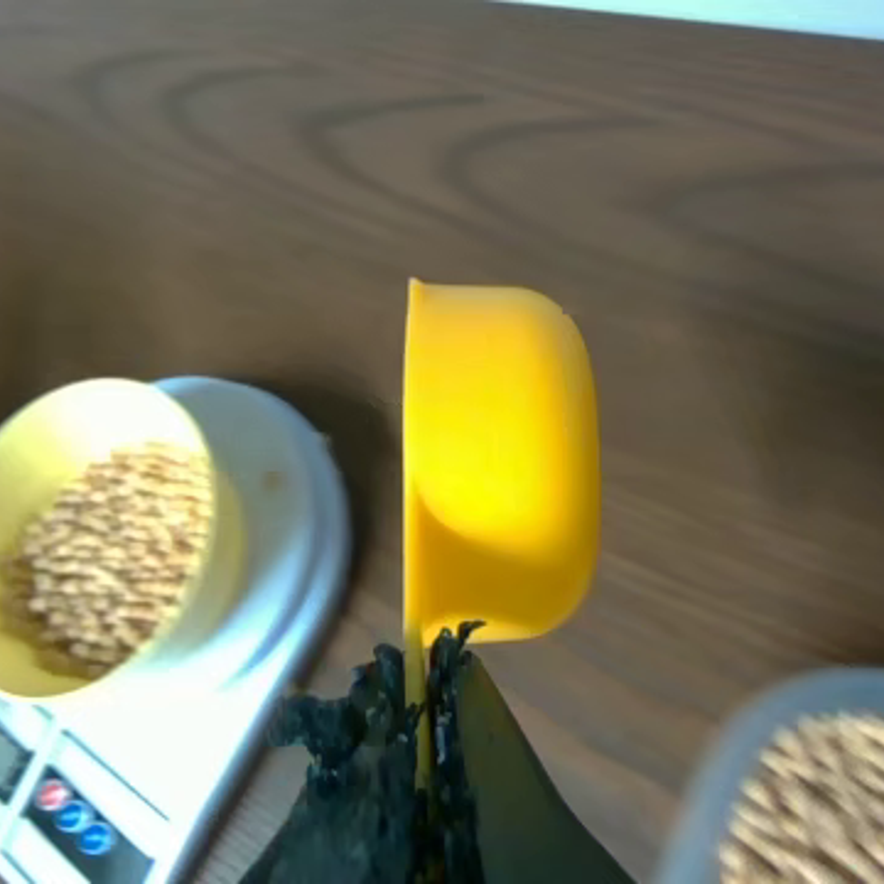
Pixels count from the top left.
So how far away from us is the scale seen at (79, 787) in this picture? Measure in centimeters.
Depth: 31.7 cm.
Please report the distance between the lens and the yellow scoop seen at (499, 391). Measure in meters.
The depth is 0.116 m.
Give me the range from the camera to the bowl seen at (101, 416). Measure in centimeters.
The bowl seen at (101, 416) sits about 32.3 cm away.
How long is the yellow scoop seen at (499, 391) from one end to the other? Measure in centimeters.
I'd say 5.5 cm.
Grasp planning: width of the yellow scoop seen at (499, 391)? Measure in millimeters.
About 30 mm across.
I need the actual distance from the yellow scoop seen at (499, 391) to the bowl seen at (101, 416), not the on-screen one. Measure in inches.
It's about 9.7 in.
